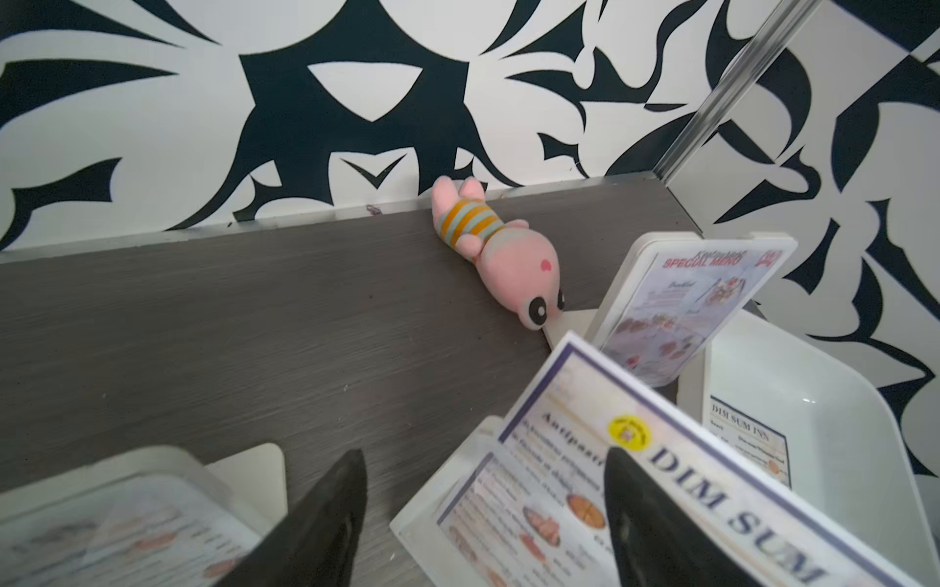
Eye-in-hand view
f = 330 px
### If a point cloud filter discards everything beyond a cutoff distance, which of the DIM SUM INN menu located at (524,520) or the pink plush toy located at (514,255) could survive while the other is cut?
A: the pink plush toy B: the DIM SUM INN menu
B

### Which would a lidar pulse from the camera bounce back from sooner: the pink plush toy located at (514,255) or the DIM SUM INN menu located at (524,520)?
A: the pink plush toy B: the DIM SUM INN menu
B

